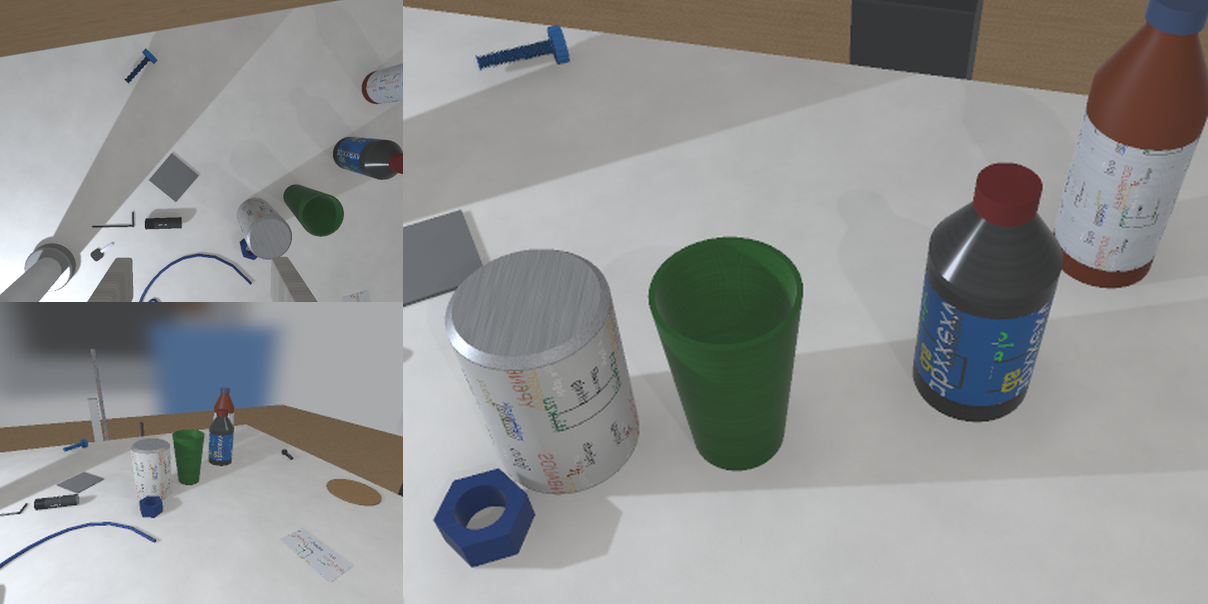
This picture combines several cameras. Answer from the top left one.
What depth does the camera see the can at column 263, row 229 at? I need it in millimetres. 431
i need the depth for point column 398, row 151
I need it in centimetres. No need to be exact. 41
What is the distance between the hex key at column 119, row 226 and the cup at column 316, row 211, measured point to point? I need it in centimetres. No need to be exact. 37
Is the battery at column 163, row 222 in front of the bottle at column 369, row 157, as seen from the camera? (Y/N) N.
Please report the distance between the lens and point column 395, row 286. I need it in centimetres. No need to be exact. 57
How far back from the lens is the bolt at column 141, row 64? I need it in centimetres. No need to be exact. 49
